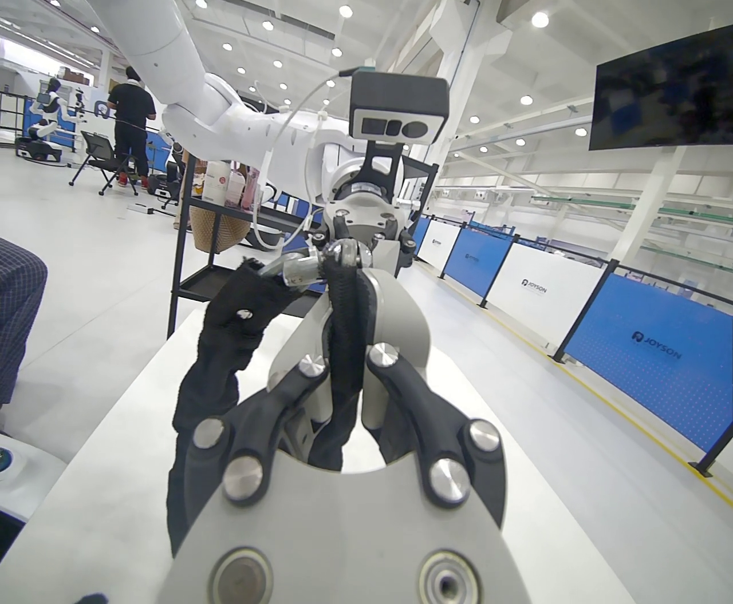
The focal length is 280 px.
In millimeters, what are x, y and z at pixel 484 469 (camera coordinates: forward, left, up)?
(62, -31, -41)

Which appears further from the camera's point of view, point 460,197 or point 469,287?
point 460,197

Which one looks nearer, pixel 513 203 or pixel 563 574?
pixel 563 574

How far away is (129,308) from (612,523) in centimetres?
271.4

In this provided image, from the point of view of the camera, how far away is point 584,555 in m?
0.30

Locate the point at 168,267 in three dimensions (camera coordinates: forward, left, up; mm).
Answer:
(2203, 1462, 222)

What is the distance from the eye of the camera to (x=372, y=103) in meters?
0.17

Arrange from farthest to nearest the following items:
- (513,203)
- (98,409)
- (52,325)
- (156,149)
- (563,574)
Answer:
(513,203) → (156,149) → (52,325) → (98,409) → (563,574)

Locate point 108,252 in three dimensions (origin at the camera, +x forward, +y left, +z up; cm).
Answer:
(210.5, 188.6, 34.0)

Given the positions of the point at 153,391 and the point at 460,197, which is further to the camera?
the point at 460,197

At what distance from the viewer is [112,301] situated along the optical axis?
1560 millimetres

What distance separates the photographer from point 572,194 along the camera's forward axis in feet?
13.80

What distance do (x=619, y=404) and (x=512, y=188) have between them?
3.78m

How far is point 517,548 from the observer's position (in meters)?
0.29

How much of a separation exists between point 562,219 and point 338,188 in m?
5.32

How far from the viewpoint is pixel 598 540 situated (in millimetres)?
1016

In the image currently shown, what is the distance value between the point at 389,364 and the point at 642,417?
131.77 inches

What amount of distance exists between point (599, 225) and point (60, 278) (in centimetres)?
584.6

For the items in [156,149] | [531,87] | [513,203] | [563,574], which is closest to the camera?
[563,574]

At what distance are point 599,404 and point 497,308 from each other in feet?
5.77

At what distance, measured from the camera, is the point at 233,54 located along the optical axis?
501.2 cm

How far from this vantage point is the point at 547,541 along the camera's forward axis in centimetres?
30.3

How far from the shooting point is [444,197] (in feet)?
17.44
